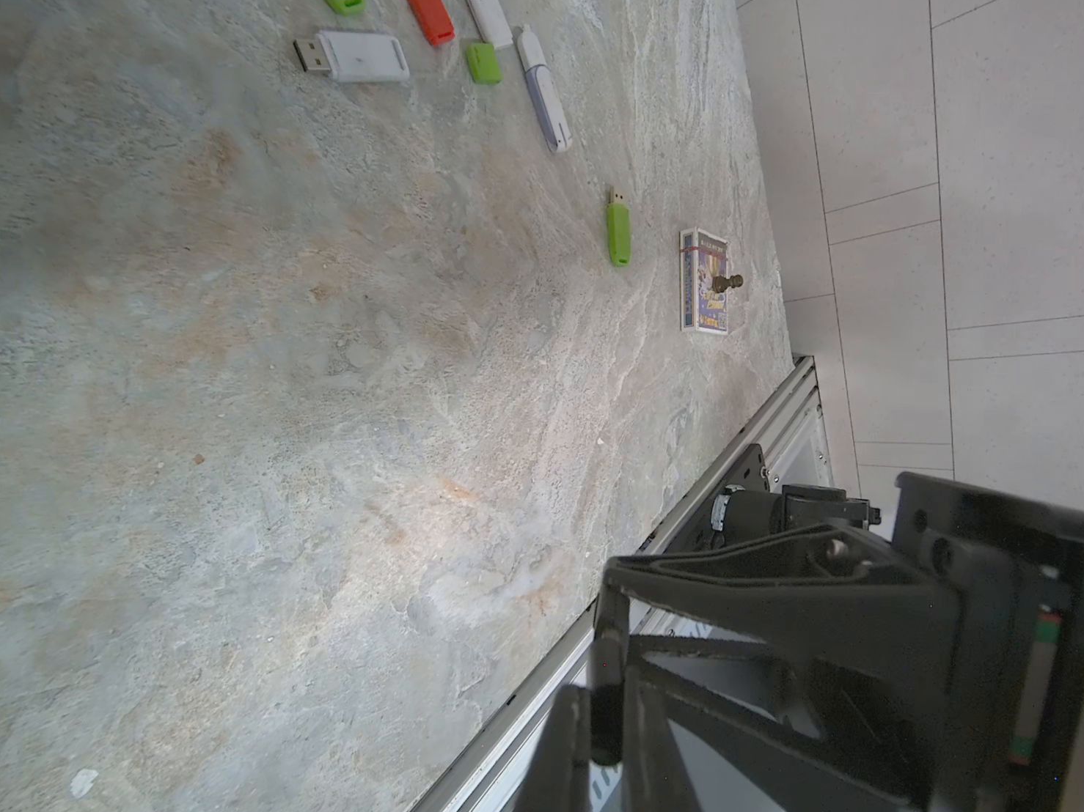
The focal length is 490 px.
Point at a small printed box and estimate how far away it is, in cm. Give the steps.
Pixel: (703, 248)
Edges: (704, 231), (704, 331)
Size in the image = 331 - 231 = 100 px
Real size: about 8.9 cm
Distance = focal length * real size / size in the image = 490 * 8.9 / 100 = 43.6 cm
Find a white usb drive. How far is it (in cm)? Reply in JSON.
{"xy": [532, 58], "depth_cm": 31.8}
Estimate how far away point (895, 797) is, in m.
0.10
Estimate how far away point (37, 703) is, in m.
0.17
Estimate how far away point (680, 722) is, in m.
0.12
